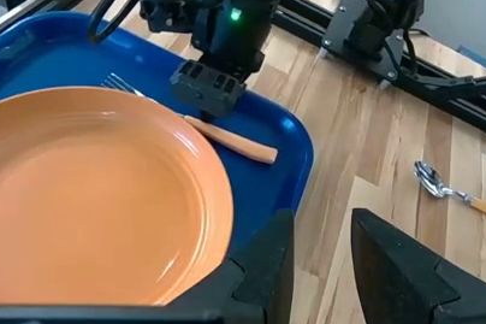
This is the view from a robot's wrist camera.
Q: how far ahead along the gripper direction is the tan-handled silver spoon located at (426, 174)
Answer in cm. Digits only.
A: 38.3
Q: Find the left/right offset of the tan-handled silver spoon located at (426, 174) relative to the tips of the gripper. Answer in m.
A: 0.167 to the right
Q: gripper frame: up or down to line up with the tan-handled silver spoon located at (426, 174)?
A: down
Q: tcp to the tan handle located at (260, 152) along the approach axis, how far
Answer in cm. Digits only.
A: 32.2
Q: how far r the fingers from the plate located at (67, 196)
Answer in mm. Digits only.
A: 322
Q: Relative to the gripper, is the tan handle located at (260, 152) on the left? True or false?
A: true
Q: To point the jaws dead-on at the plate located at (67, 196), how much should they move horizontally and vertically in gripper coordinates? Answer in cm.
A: 21.4 to the left, 9.5 down
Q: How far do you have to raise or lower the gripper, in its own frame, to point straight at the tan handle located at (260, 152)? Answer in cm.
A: 8.6 down
